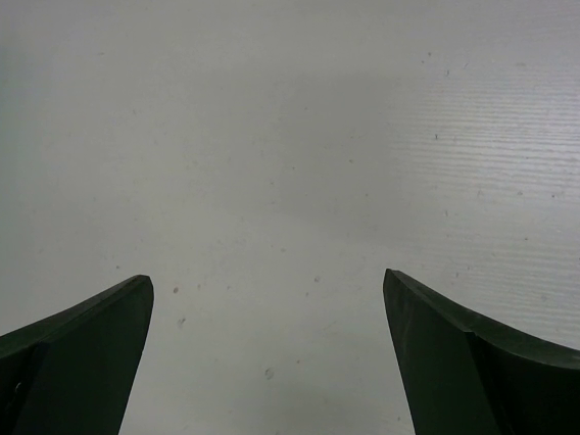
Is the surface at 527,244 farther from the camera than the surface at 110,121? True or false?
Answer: False
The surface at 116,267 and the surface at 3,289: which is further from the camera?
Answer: The surface at 3,289
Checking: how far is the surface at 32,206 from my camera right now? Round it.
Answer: 42 cm
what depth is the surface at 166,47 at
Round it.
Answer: 37 cm
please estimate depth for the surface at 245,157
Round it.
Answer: 33 cm
